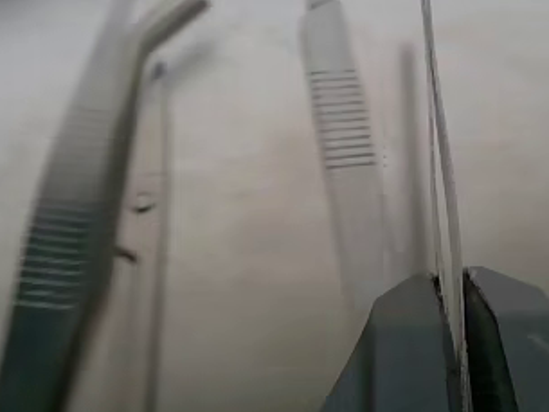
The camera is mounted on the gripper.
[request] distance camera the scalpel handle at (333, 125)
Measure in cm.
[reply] About 13.0 cm
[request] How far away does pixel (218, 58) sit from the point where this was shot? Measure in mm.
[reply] About 140 mm
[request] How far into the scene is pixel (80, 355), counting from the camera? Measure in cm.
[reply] About 10.2 cm
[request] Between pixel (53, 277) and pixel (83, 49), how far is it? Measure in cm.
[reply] About 5.6 cm
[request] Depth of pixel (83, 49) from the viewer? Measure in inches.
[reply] About 5.6 in
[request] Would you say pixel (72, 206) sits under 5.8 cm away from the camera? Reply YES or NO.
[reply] NO
